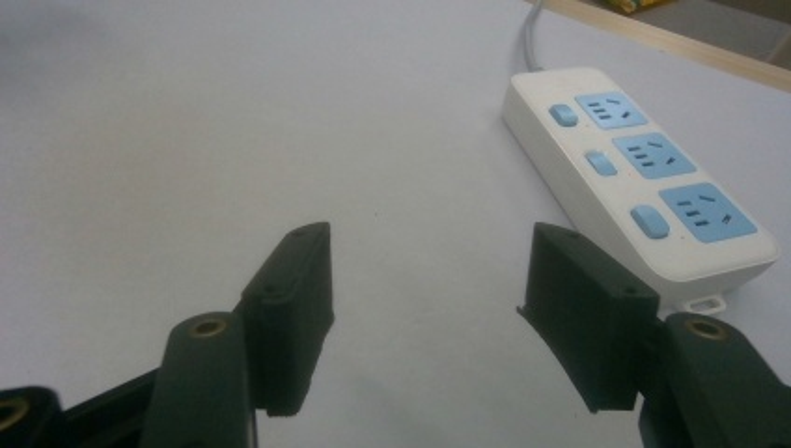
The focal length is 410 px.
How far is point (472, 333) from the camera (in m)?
0.186
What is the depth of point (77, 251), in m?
0.202
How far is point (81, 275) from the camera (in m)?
0.194
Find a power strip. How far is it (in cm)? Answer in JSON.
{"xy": [644, 202], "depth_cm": 20.0}
